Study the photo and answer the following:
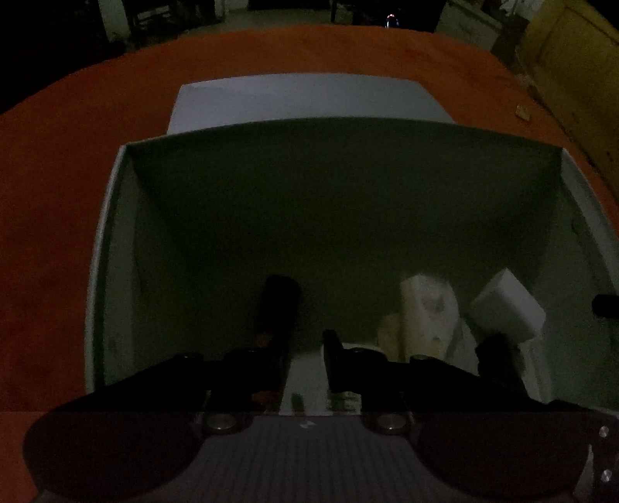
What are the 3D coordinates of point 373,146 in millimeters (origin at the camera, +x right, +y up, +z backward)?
(38, 77, -158)

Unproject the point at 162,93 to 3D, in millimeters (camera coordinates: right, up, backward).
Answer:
(-243, 297, -359)

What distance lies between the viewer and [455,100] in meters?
0.412

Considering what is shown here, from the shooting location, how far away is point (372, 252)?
25.3 centimetres

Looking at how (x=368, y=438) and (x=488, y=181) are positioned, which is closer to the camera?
(x=368, y=438)

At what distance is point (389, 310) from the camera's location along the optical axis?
23.1 cm

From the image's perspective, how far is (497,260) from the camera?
26.7cm

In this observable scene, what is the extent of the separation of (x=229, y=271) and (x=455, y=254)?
21.5cm

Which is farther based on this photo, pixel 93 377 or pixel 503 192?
pixel 503 192

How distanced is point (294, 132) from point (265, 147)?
0.018m

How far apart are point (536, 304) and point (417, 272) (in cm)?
11.6

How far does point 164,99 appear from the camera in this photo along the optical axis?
1.150ft

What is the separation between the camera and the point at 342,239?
0.802 feet

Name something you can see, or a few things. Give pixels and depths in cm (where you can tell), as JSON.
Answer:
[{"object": "orange tablecloth", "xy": [58, 194]}, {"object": "flat white lid", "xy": [305, 97], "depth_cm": 30.3}, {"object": "open white box", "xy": [116, 248], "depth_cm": 10.5}]

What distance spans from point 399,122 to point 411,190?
0.223ft

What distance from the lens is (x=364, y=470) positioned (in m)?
0.045

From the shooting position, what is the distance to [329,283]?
0.779ft

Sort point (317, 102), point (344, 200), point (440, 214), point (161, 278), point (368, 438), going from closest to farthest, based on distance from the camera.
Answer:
point (368, 438)
point (161, 278)
point (344, 200)
point (440, 214)
point (317, 102)
